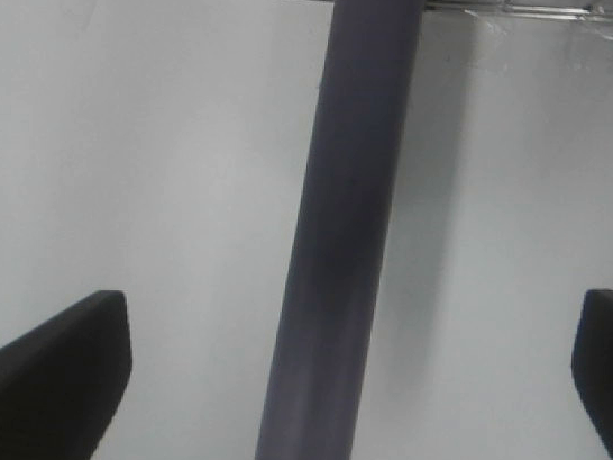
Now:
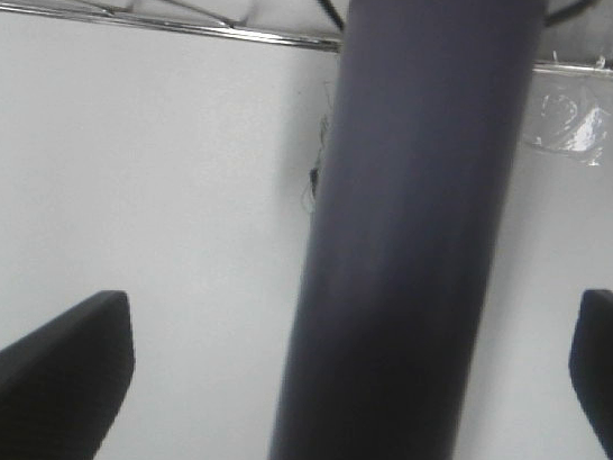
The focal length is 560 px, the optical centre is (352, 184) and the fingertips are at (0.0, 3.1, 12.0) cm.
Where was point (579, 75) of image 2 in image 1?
[488, 11]
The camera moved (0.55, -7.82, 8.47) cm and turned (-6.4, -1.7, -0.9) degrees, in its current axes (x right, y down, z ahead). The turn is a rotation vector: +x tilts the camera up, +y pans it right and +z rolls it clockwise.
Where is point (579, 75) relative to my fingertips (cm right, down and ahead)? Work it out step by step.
In image 1: (488, 11)
Lens distortion: small
With the camera's turn undone = (488, 11) rotated by (6.4, 1.7, 0.9) degrees = (515, -60)
Disparity in y = -60 - 75 = -135 px
Pixels from centre = -60 - 184 = -244 px
Depth = (focal length · move down - pixels from centre · move ahead) / disparity = (560 · (-7.82) - (-244) · 8.47) / (-135) = (-4379.2 - (-2066.68)) / (-135) = -2312.52 / (-135) = 17.1 cm
Right of the camera = (x - centre x) · depth / focal length = (579 - 352) · 17.1 / 560 = 6.9 cm
Down from the camera = (y - centre y) · depth / focal length = (75 - 184) · 17.1 / 560 = -3.3 cm
From the fingertips = (right, down, depth) - fingertips = (6.9, -3.3, 17.1) - (0.0, 3.1, 12.0) = (6.9, -6.4, 5.1) cm
Between the fingers? no
